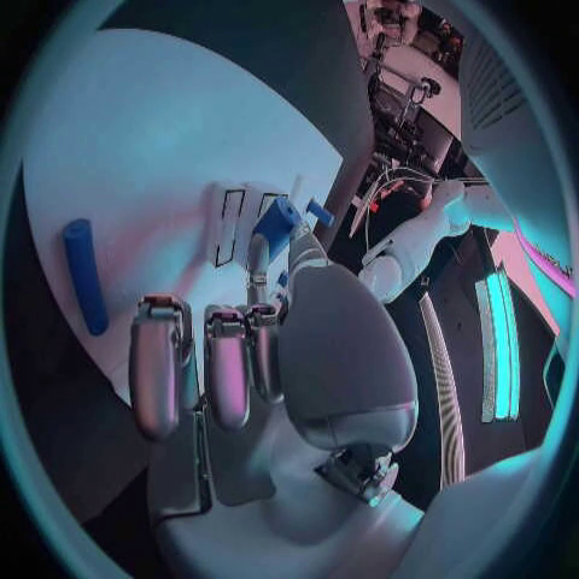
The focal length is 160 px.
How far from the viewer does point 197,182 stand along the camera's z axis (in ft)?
0.29

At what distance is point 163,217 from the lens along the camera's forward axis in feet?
0.26

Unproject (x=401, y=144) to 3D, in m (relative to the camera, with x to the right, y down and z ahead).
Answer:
(0.429, -0.430, 0.414)

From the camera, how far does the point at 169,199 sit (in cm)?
7.8

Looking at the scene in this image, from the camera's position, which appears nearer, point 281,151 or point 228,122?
point 228,122

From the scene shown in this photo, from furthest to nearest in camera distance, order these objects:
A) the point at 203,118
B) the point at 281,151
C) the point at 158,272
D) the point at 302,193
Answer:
the point at 302,193 → the point at 281,151 → the point at 158,272 → the point at 203,118

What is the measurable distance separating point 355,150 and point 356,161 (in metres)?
0.06

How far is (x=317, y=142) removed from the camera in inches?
6.96

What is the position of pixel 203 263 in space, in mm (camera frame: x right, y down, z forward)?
(-73, -18, 132)

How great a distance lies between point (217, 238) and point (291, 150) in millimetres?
108

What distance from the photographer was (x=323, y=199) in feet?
1.01

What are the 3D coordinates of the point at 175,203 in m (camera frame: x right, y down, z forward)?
(-0.069, -0.043, 0.082)

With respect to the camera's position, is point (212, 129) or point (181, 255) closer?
point (212, 129)

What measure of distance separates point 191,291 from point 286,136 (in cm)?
14.8

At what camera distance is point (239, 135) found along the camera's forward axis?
93mm

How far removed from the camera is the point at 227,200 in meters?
0.10

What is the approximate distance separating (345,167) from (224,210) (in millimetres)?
335

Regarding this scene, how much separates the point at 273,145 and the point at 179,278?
0.12 m

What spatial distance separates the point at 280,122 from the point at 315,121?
65 millimetres

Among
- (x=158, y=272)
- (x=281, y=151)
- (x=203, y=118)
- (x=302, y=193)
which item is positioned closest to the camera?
(x=203, y=118)

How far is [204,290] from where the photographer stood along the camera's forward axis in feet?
0.49

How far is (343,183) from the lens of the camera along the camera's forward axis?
1.238 ft

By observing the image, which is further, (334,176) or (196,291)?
(334,176)
